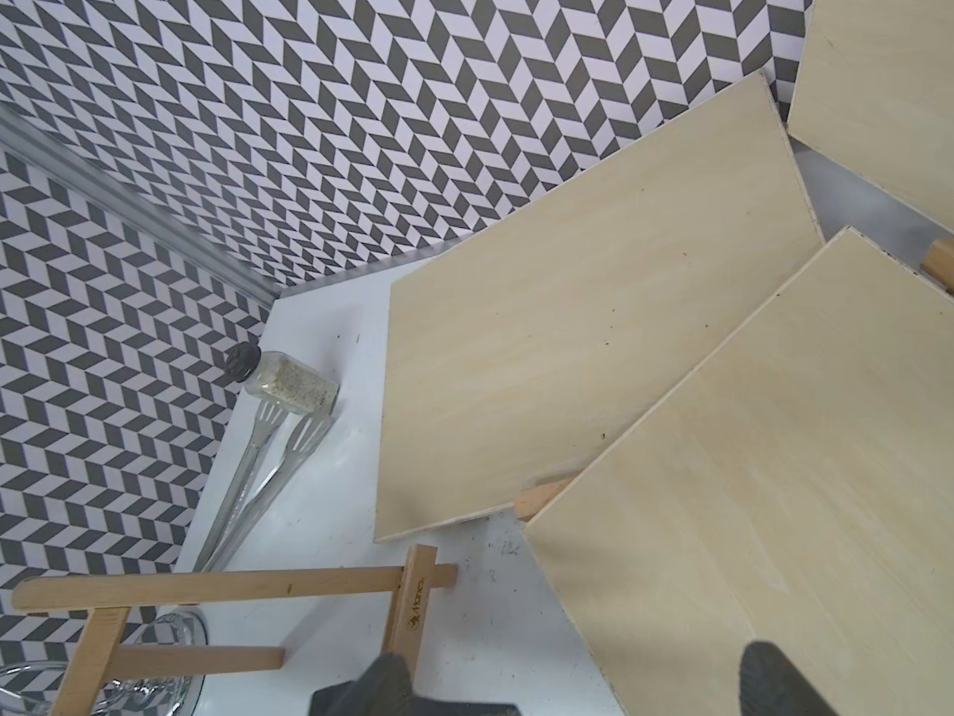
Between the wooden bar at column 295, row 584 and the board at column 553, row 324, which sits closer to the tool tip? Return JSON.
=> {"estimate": "wooden bar"}
